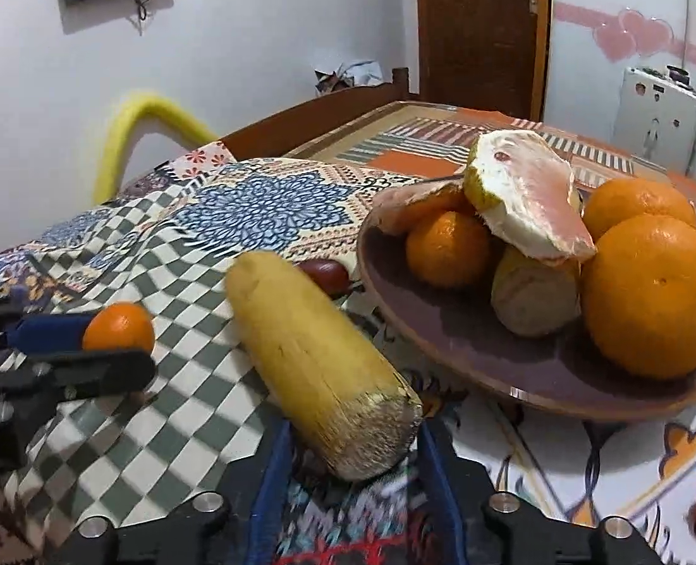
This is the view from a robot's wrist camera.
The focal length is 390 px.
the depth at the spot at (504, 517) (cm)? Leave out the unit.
6.4
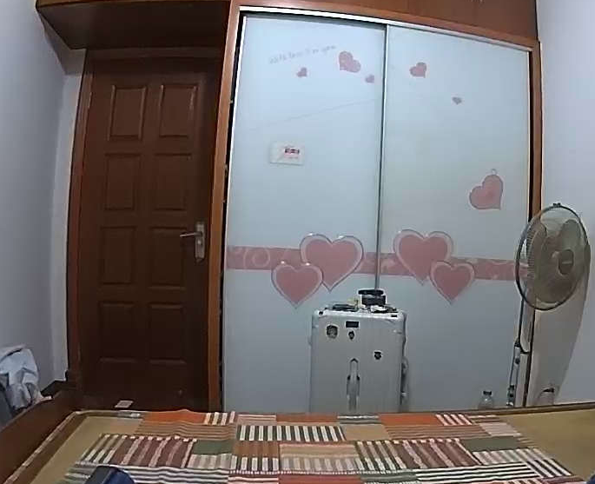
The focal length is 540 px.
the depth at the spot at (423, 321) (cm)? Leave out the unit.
238.8
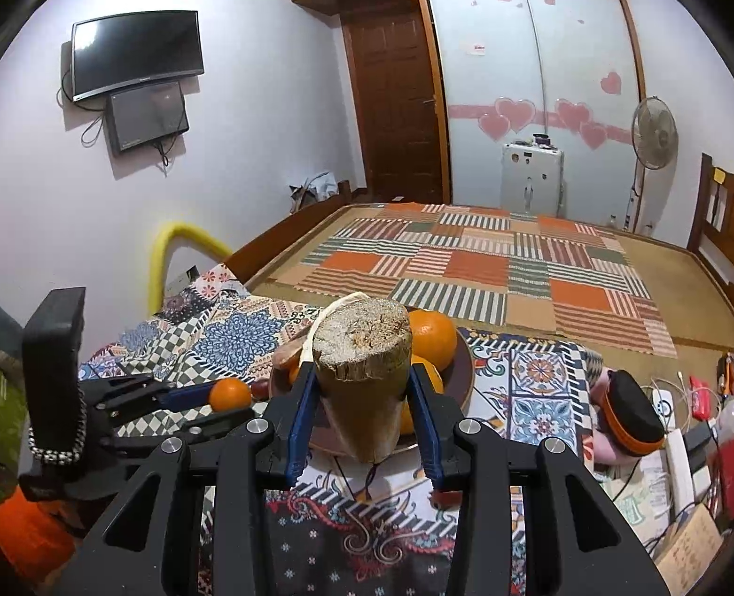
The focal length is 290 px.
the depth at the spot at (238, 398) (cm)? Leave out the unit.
17.8
